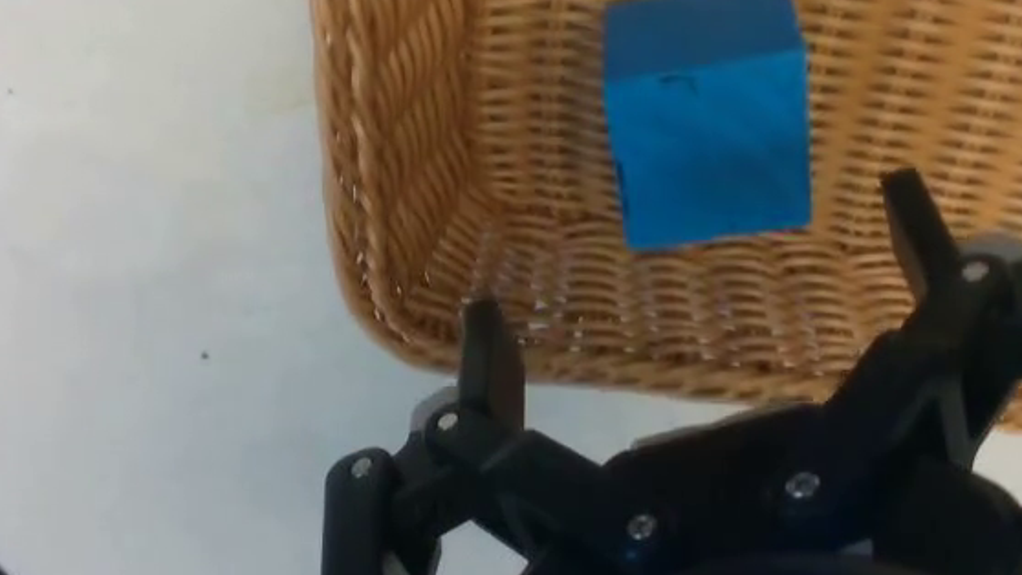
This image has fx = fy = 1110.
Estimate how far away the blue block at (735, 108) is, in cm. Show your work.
Real span ≈ 4.8 cm
Opposite edges: (608, 128), (807, 97)
Apparent span = sqrt((807 - 608)^2 + (128 - 97)^2) = 201 px
Distance from the camera = focal length * real span / apparent span = 1110 * 4.8 / 201 = 26.5 cm
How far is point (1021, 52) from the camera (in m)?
0.312
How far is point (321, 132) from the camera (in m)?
0.288
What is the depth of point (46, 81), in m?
0.357
